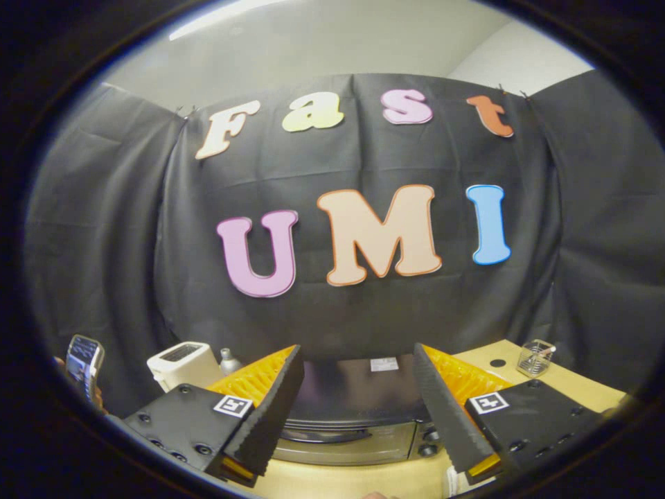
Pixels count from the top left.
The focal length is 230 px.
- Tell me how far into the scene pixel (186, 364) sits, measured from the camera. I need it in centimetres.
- 42.4 cm
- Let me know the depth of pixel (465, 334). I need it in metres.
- 0.626 m
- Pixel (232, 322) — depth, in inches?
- 28.3 in
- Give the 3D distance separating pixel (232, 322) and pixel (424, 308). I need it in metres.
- 0.660 m
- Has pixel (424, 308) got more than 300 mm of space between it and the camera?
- Yes
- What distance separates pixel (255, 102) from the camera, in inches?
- 29.4 in
